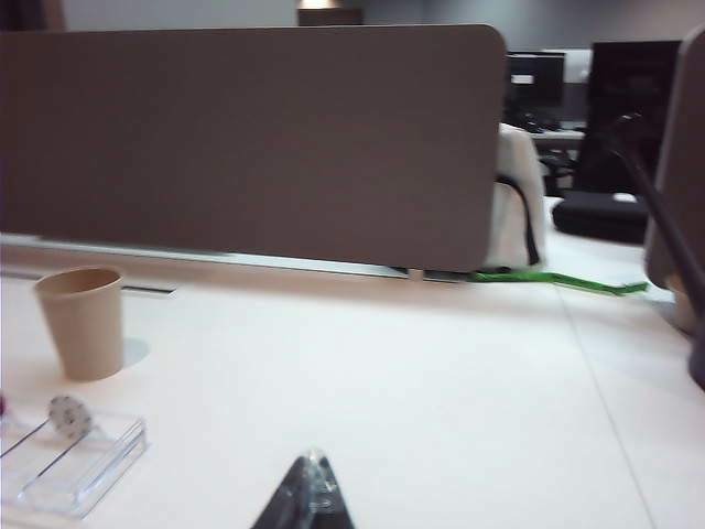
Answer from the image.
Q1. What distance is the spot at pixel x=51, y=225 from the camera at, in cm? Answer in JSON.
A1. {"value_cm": 83.5}

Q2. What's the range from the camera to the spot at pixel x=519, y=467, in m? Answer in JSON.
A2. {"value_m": 0.374}

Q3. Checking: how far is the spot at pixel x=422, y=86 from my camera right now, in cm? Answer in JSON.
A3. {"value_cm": 63.7}

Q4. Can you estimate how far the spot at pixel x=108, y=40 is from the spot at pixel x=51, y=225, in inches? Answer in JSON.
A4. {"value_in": 12.8}

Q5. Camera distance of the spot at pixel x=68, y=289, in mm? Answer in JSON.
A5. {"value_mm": 494}

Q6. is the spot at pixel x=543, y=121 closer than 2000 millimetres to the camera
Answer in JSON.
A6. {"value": false}

